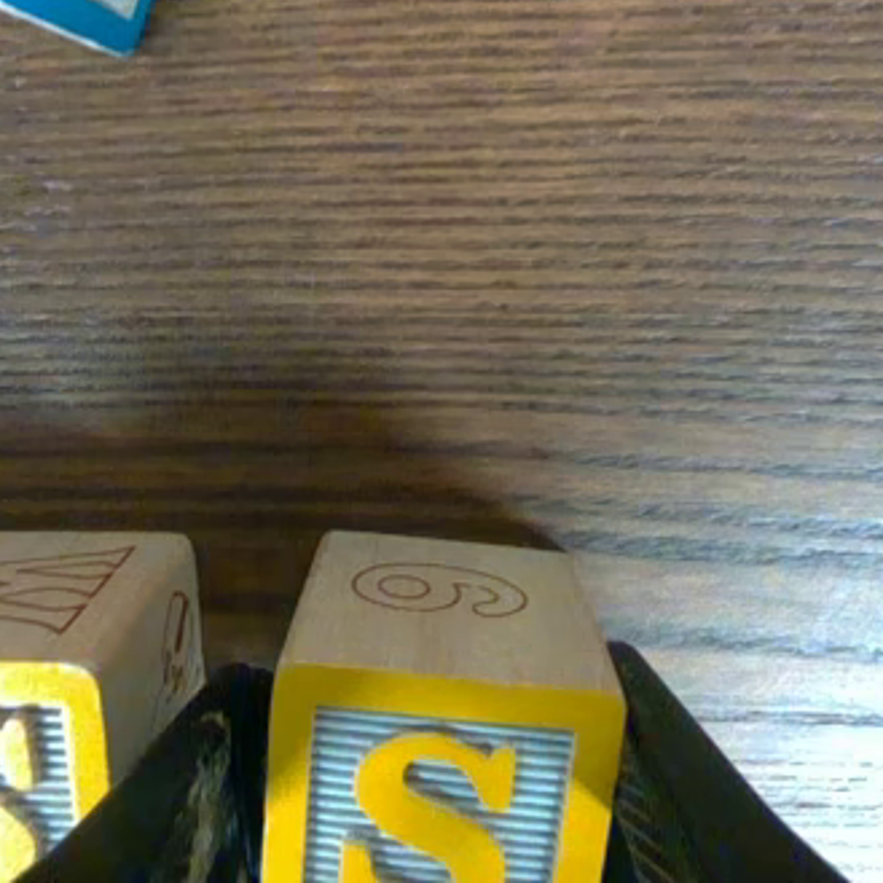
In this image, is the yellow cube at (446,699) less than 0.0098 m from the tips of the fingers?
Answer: No.
